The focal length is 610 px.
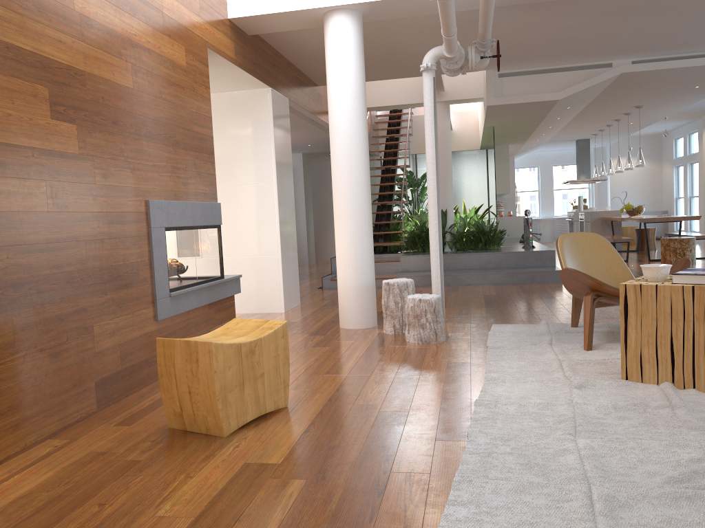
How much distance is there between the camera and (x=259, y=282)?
630 centimetres

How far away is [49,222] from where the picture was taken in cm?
281

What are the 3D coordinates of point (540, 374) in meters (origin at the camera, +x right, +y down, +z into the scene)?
(1.05, 0.62, 3.40)

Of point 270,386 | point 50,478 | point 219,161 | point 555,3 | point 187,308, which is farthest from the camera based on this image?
point 219,161

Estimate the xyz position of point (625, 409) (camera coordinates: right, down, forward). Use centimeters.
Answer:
(121, 65, 272)

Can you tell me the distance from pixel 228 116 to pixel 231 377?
412 centimetres

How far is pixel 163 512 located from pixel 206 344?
30.6 inches

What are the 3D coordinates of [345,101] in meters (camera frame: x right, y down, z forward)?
(-0.05, -1.33, 4.98)

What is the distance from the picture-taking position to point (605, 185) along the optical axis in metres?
16.8

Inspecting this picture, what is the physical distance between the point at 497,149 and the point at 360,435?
10.7 meters

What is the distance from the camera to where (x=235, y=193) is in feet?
20.6

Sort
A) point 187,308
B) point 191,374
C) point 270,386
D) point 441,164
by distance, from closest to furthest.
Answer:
point 191,374, point 270,386, point 187,308, point 441,164

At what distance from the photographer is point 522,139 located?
1154 centimetres

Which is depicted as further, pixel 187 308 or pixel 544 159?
pixel 544 159

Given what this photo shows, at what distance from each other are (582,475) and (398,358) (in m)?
1.98

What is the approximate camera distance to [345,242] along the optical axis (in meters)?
5.09

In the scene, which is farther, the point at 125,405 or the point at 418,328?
the point at 418,328

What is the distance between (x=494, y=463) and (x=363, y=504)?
1.83ft

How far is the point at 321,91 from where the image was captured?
8197 millimetres

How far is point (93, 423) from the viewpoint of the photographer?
2950mm

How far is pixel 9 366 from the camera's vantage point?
8.33 ft

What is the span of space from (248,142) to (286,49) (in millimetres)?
1060

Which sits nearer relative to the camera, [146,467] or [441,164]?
[146,467]
